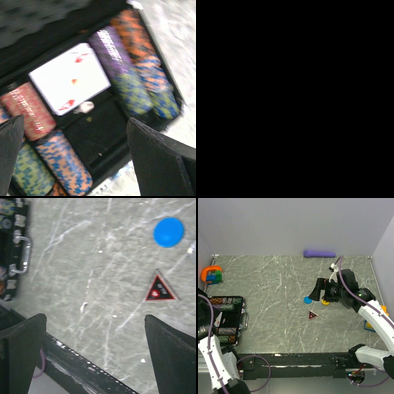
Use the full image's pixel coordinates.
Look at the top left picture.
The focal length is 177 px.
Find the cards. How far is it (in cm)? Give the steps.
Location: (69, 78)
Edge pixels: (42, 95), (99, 62)
Size in pixels = sqrt((99 - 42)^2 + (95 - 62)^2) = 66 px
True size: about 9.5 cm
Depth = focal length * true size / size in pixels = 177 * 9.5 / 66 = 25.5 cm
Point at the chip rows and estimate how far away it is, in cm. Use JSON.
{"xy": [132, 83], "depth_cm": 25.6}
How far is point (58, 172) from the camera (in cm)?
23.3
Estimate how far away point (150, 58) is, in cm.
26.2
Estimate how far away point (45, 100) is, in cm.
23.8
